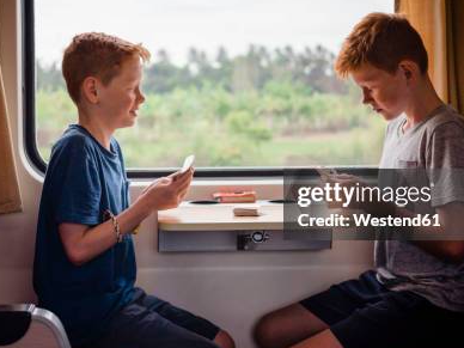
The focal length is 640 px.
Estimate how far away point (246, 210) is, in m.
2.760
